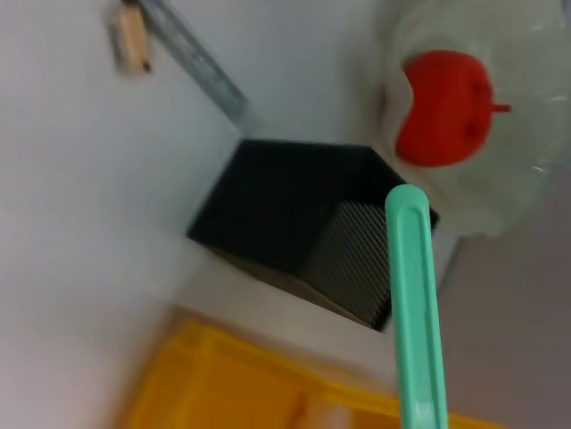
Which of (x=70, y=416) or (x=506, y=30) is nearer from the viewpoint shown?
(x=70, y=416)

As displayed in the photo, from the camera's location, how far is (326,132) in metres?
0.377

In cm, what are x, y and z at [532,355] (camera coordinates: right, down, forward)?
(18.2, 10.6, 41.4)

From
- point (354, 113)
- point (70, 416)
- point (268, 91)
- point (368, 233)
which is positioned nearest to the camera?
point (368, 233)

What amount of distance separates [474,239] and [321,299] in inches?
10.72

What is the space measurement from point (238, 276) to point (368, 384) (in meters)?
0.172

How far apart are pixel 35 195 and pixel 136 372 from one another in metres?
0.118

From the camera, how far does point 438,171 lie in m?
0.448

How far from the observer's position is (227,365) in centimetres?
35.6

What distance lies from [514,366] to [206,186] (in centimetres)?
27.6

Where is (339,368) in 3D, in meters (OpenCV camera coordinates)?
(0.038, 0.120, 0.428)

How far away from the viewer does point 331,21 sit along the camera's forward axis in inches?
14.31

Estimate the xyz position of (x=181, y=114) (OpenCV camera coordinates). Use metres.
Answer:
(-0.062, -0.057, 0.308)

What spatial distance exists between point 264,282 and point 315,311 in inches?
2.23

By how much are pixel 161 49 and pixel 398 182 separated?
0.146 metres

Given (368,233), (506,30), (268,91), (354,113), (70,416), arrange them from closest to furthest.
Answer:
(368,233) → (70,416) → (268,91) → (354,113) → (506,30)

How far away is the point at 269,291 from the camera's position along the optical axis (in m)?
0.371

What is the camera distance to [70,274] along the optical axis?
284 millimetres

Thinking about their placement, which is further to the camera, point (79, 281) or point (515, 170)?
point (515, 170)

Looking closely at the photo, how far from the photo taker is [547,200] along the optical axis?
1.503ft

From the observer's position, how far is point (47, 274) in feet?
0.907

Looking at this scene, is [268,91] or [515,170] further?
[515,170]

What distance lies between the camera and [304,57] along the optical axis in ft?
1.164
